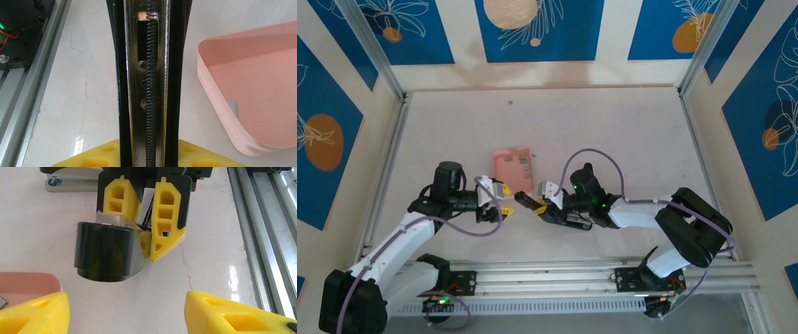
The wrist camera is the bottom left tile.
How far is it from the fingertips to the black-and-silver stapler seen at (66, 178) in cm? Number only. 30.7
